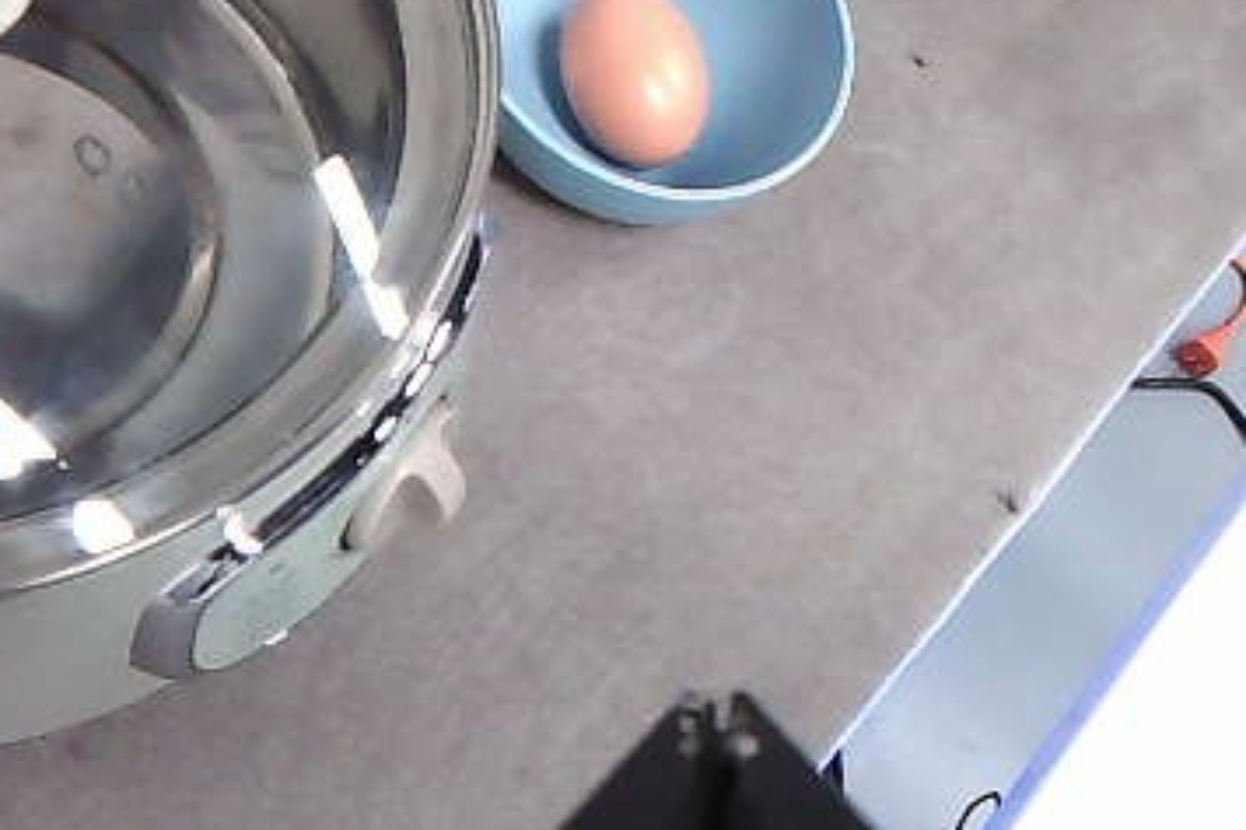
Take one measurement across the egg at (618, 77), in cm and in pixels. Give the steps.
Actual span ~ 4.3 cm
Opposite edges: (569, 94), (702, 50)
Span in pixels = sqrt((702 - 569)**2 + (94 - 50)**2) = 140 px
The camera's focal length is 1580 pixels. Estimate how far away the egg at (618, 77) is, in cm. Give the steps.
Distance = focal length * actual span / span in pixels = 1580 * 4.3 / 140 = 48.5 cm
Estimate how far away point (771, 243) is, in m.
0.508
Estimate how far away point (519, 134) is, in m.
0.444
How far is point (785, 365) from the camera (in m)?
0.494
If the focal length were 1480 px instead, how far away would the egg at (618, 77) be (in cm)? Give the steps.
Distance = focal length * actual span / span in pixels = 1480 * 4.3 / 140 = 45.5 cm
